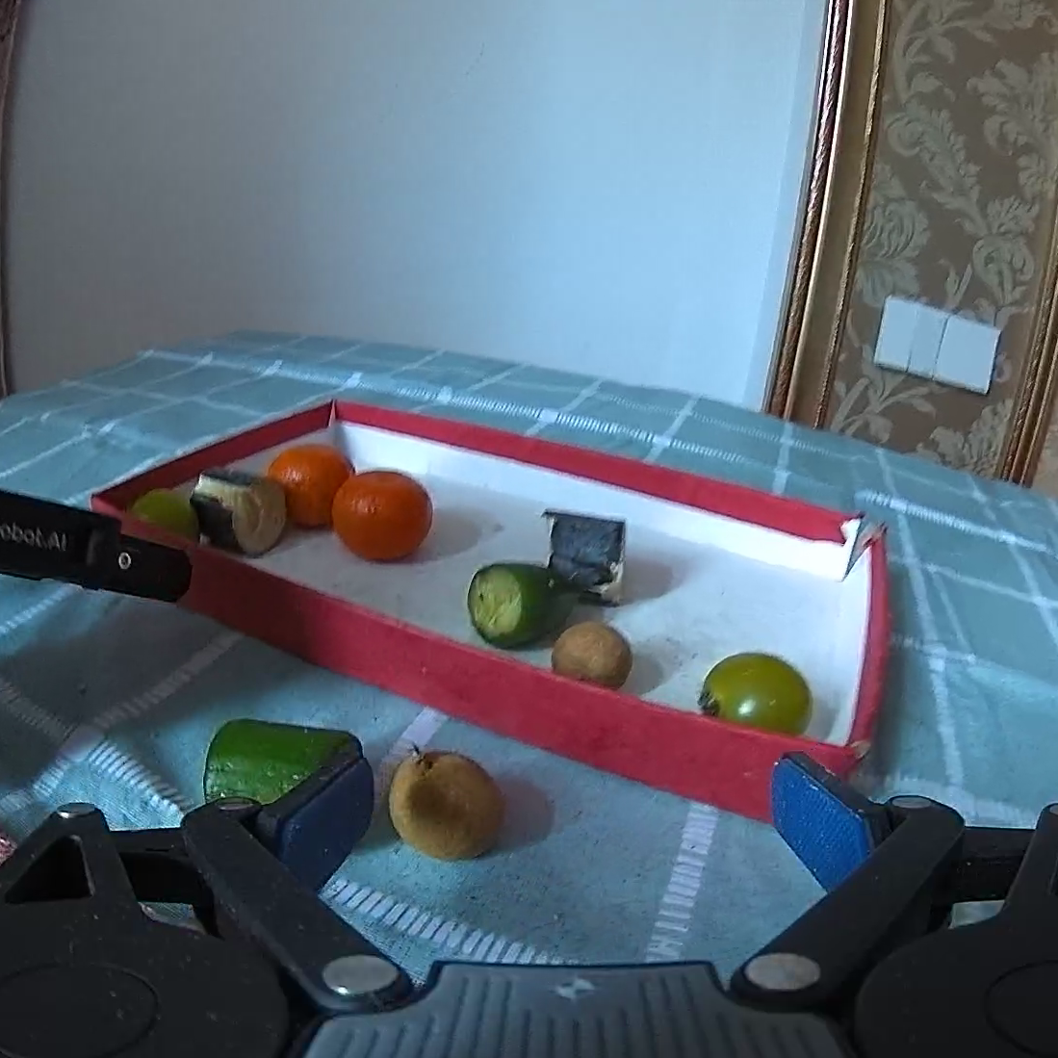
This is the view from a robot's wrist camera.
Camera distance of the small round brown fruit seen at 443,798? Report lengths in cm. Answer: about 16.8 centimetres
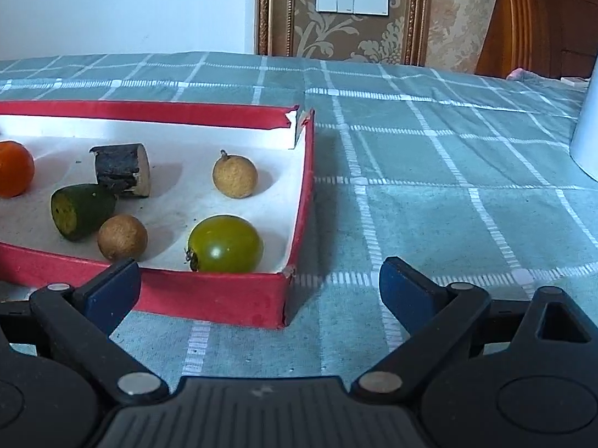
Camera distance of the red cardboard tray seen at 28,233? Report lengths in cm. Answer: about 22.4 centimetres
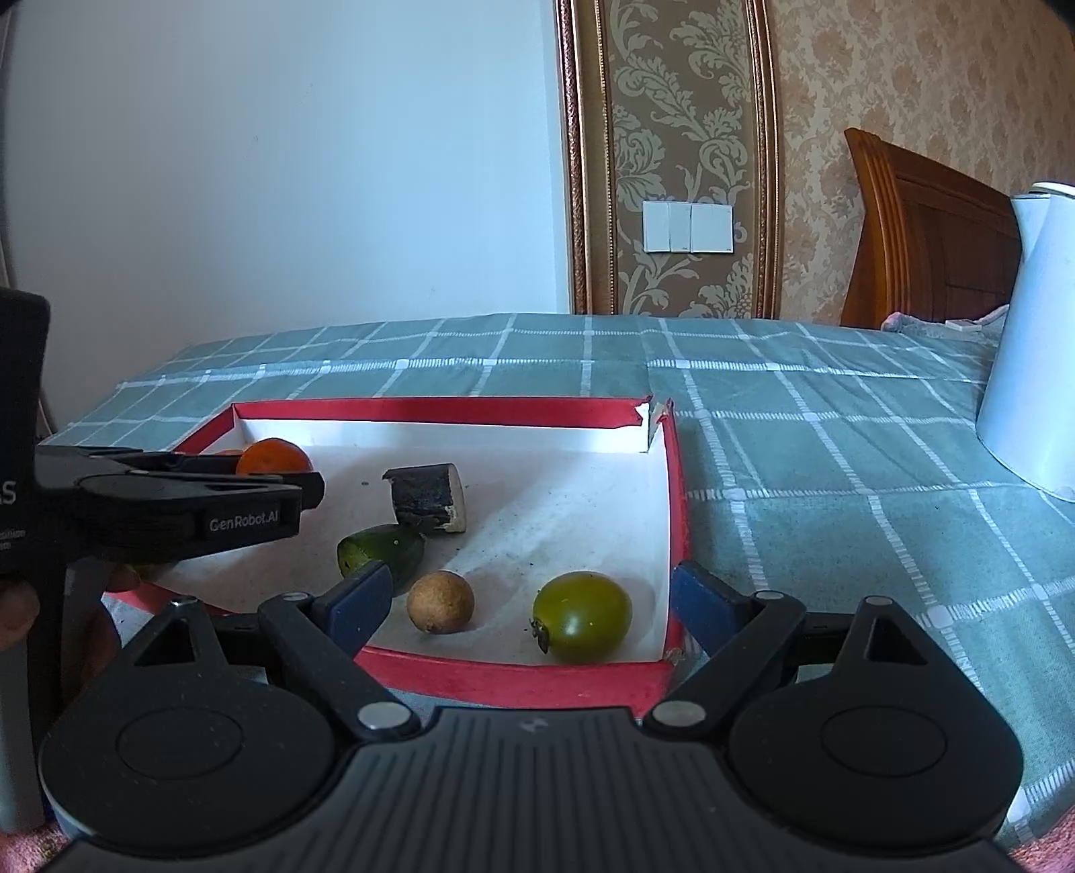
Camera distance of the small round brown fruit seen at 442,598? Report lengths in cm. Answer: about 18.5 centimetres
